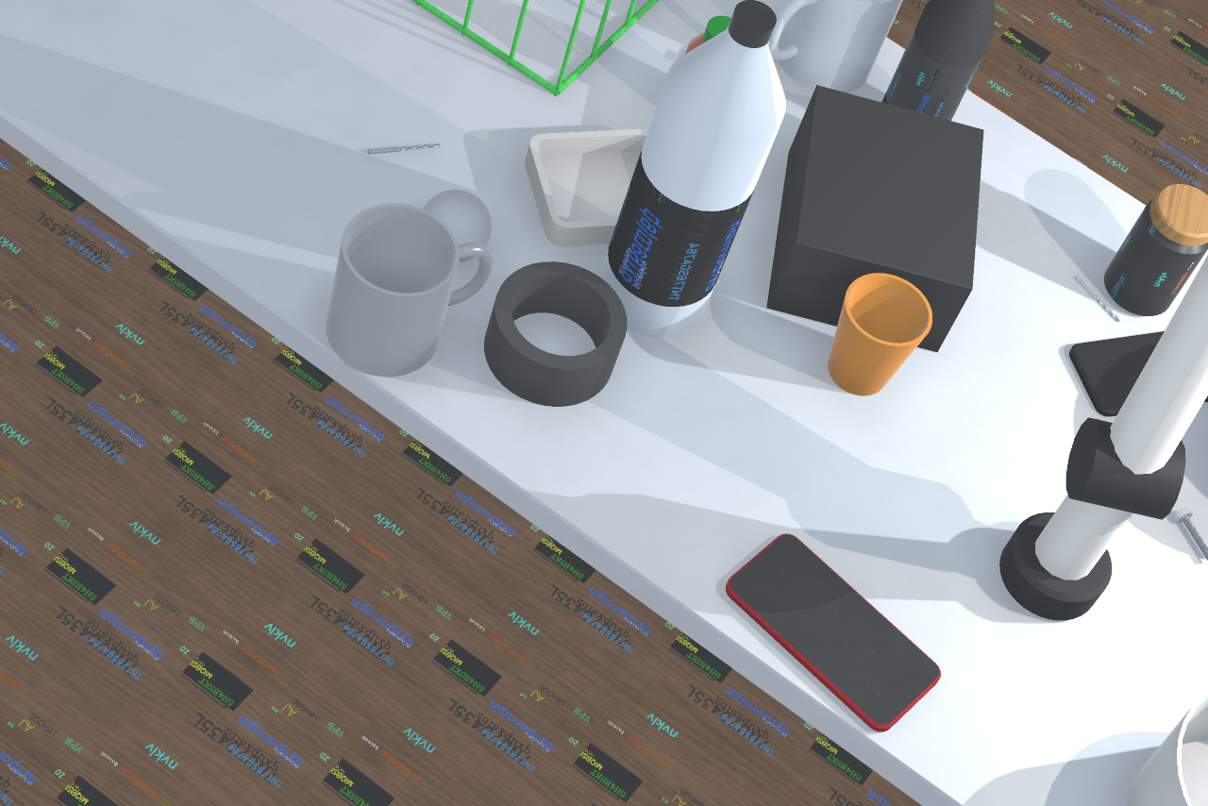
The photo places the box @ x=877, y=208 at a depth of 181 centimetres.
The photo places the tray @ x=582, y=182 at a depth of 187 centimetres.
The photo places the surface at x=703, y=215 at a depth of 168 centimetres.
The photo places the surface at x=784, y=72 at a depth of 200 centimetres.
